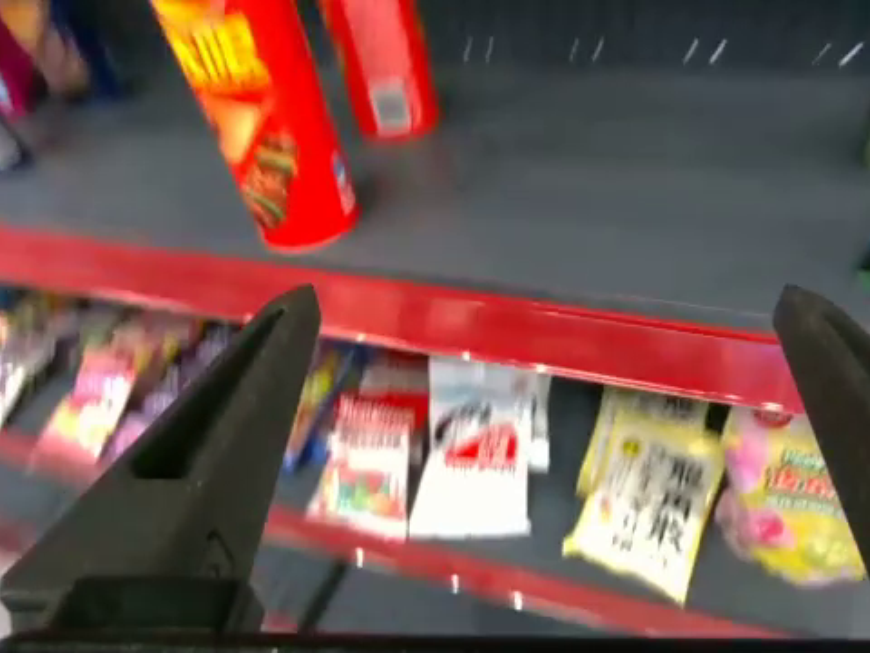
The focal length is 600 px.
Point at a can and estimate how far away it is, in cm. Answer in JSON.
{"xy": [236, 38], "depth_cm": 27.1}
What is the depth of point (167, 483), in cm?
7.8
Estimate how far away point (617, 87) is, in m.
0.493
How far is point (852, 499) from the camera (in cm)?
9.8
